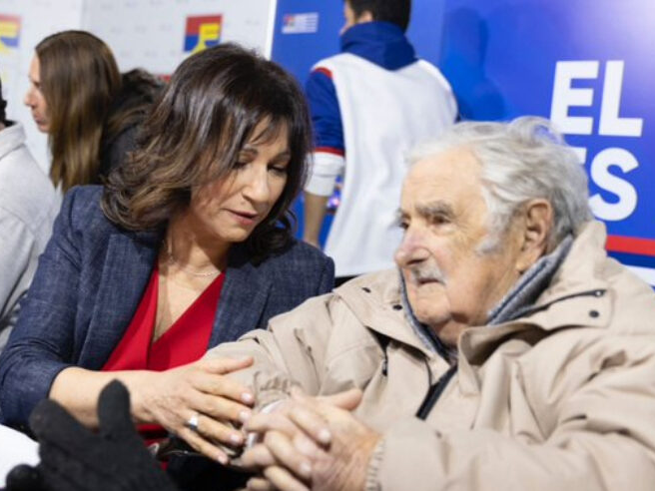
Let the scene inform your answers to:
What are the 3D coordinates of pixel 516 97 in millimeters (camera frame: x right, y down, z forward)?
(791, -620, 4230)

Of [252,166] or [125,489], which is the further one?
[252,166]

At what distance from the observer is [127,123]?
408 cm

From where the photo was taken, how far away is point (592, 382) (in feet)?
5.14

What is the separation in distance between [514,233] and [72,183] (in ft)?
8.80

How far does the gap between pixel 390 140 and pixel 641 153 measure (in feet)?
3.24

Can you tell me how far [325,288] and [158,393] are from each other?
2.25 ft

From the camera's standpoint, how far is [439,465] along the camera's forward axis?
4.76 ft

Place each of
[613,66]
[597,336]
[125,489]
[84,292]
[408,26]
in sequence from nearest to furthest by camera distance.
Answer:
[125,489]
[597,336]
[84,292]
[613,66]
[408,26]

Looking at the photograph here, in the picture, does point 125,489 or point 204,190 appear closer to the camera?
point 125,489

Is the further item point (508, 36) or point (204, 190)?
point (508, 36)

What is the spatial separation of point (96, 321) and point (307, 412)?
2.77 ft

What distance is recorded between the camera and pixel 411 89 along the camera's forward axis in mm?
4185

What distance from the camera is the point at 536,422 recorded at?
1.66 m

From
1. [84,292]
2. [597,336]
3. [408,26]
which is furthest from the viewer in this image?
[408,26]

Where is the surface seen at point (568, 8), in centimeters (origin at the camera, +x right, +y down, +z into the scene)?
(97, -95, 406)

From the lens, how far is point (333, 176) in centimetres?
424

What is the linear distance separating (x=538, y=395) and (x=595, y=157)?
2.43 meters

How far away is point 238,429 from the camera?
73.3 inches

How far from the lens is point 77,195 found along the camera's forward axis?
247 centimetres

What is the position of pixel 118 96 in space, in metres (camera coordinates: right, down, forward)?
(-0.88, -0.63, 4.22)

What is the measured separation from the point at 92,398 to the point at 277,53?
3.62 m

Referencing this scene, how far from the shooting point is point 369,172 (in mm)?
4218
